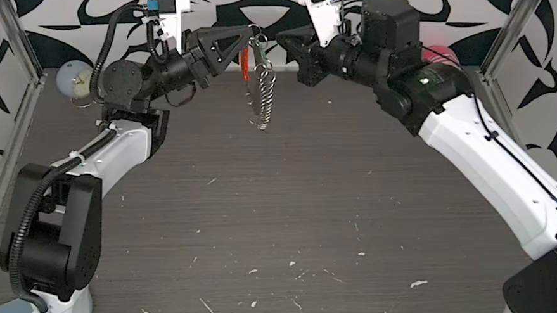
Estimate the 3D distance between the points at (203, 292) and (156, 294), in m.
0.087
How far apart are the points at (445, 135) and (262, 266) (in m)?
0.493
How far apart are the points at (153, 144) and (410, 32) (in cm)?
39.5
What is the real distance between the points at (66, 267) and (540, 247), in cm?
48.0
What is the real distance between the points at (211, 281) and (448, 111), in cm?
55.4
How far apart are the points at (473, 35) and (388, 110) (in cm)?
78.6
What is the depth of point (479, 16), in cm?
116.2
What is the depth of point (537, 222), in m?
0.467
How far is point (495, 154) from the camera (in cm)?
51.2
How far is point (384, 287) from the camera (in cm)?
88.7
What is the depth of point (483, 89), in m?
1.246
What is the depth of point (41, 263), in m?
0.511
